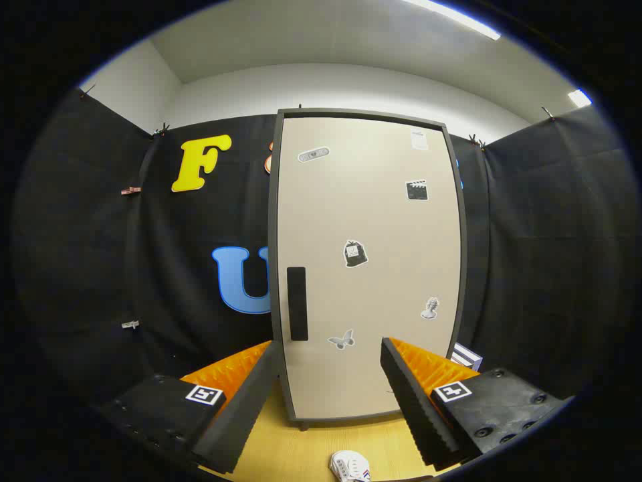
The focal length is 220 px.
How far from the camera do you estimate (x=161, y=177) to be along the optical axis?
81.9 centimetres

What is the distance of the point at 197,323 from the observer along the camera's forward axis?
0.752m

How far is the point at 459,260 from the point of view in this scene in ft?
1.206

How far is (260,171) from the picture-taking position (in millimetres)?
875

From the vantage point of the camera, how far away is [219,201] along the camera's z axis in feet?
2.753

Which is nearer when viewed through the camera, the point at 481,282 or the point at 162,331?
the point at 162,331

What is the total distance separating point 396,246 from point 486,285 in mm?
916

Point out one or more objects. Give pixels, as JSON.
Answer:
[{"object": "wooden floor", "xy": [298, 452]}]

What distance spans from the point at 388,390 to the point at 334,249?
385 mm

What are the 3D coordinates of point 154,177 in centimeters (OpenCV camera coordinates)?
(-83.0, -37.4, 81.4)

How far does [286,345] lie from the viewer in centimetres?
36.1

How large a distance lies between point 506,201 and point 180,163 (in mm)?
1620

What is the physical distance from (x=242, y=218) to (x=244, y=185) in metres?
0.169

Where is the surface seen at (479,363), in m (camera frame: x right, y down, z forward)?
(0.446, 0.393, 0.401)

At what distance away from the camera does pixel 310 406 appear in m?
0.359

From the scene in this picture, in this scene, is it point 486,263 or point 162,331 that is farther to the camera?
point 486,263

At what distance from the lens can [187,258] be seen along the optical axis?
2.588ft
